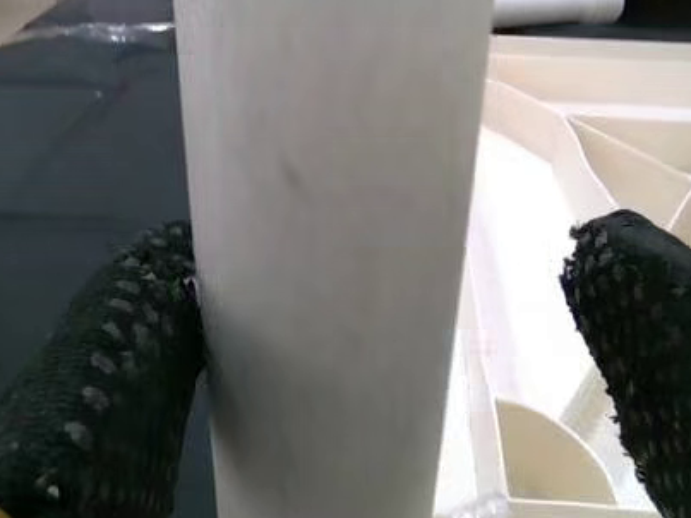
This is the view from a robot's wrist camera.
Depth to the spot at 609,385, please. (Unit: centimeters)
The camera is 8.9 cm from the spot at 609,385.
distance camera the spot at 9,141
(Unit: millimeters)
I'd say 453 mm.
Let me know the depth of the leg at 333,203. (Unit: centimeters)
It's roughly 7.0 cm from the lens.
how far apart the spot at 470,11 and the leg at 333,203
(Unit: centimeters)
That's roughly 2.4 cm.
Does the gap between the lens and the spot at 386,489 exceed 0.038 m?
Yep.
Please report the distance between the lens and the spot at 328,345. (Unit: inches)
Maybe 3.1 in.
